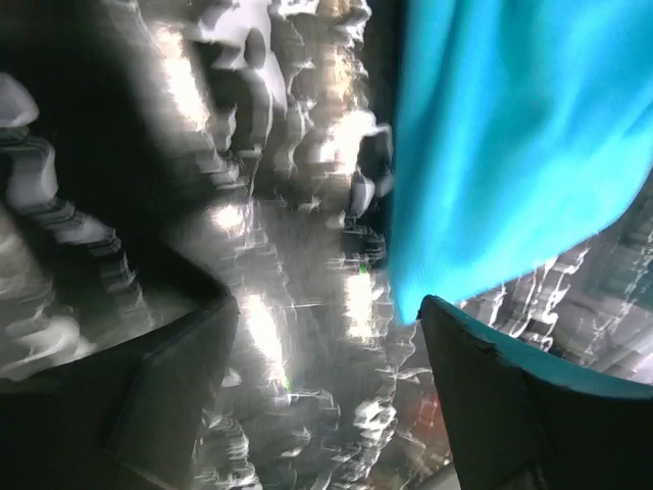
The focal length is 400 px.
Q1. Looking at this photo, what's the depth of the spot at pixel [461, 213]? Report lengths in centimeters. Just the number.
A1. 15.8

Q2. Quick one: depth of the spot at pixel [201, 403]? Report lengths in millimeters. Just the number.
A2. 122

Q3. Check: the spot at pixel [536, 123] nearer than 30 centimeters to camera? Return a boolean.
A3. true

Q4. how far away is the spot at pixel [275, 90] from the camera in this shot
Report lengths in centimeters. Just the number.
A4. 11.9

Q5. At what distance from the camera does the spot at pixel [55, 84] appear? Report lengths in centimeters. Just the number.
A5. 9.3

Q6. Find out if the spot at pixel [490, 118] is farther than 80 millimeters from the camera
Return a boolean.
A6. true

